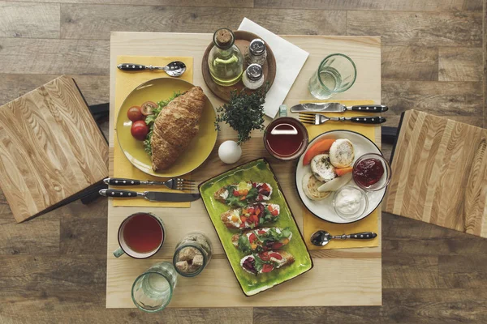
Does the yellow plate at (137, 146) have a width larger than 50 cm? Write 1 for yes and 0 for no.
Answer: 0
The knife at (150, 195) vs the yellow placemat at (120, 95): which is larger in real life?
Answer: yellow placemat
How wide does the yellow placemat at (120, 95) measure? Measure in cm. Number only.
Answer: 19.5
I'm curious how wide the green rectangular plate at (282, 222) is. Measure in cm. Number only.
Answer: 17.2
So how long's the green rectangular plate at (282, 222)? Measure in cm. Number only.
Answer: 27.9
